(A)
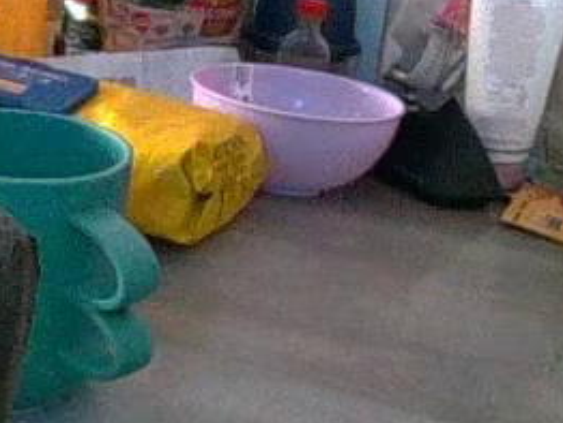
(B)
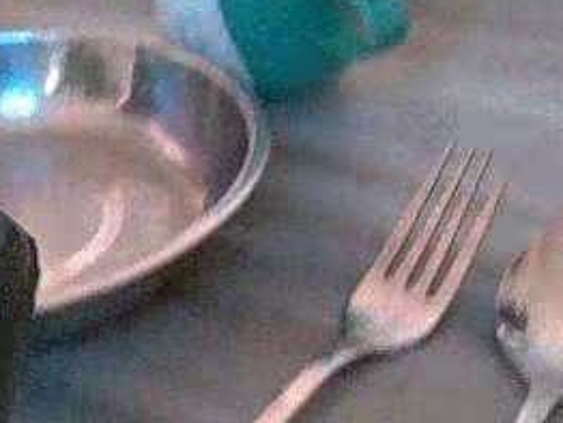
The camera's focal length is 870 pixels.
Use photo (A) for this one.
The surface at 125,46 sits 0.624 m from the camera.
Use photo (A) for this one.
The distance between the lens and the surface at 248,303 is 0.417 m.
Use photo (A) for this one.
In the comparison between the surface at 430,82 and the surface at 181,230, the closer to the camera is the surface at 181,230.
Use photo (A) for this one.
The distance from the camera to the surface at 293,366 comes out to 0.369 m.
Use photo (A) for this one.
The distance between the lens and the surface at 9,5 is 0.594 m.
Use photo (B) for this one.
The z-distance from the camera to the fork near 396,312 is 0.226 m.
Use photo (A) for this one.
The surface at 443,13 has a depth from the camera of 0.644 m.
